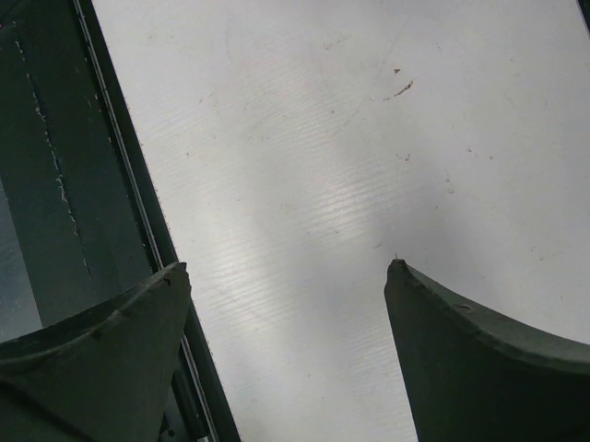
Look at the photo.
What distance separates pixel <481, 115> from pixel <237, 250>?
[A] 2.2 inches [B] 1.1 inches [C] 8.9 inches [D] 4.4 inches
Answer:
C
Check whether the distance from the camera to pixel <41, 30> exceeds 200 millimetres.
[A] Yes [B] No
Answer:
A
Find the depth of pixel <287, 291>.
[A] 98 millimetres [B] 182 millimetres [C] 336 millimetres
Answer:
C
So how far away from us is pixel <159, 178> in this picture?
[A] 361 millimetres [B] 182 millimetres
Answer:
A
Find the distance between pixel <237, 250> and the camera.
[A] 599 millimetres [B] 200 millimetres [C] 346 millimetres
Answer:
C
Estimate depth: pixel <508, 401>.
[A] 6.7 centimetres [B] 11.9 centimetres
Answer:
A
